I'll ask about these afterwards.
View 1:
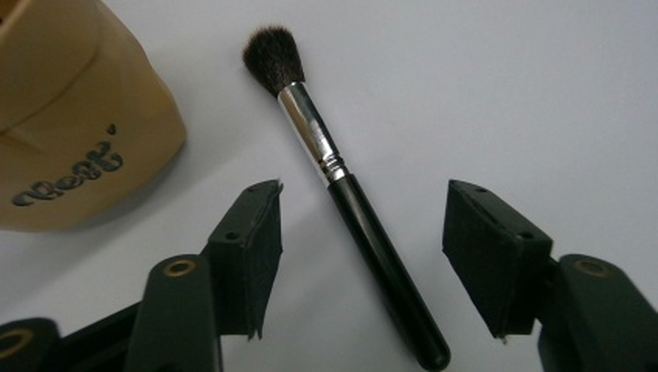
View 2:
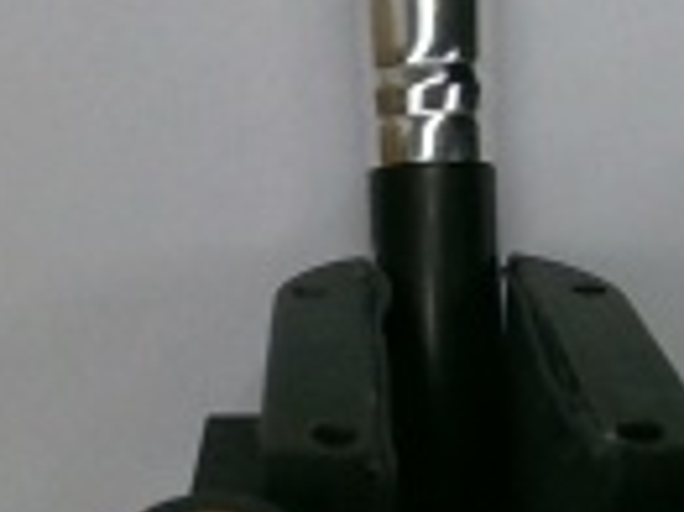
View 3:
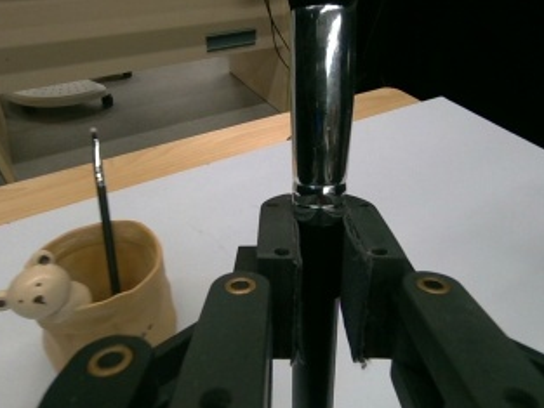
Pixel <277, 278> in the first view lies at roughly 127 millimetres from the camera.
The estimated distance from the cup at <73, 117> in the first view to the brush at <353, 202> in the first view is 90 millimetres.
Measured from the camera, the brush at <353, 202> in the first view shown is 126 millimetres away.
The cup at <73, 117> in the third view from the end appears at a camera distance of 93 millimetres.
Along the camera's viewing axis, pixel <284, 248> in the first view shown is 131 millimetres out.
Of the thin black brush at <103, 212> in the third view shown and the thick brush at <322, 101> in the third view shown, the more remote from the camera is the thin black brush.
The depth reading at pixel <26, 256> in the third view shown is 322 millimetres.
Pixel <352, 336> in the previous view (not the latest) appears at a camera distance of 82 millimetres.
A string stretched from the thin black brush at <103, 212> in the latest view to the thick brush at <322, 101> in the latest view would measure 200 millimetres.
